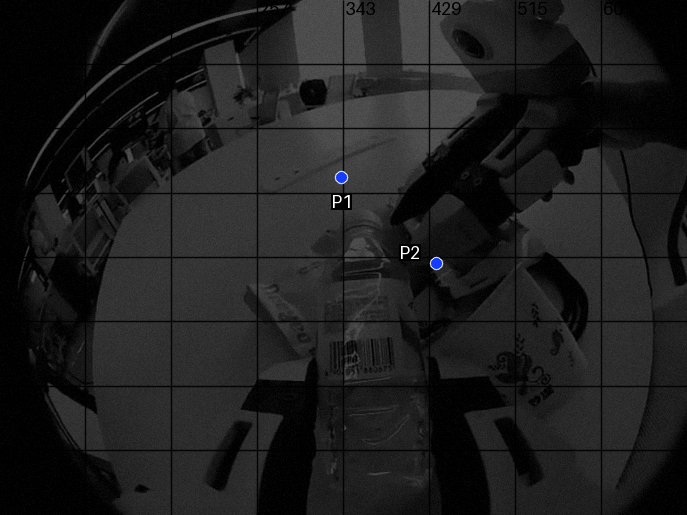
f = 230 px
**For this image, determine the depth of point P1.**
Somewhere near 318 millimeters.

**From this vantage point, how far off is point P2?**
It's 174 millimeters away.

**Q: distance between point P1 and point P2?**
The distance is about 212 millimeters.

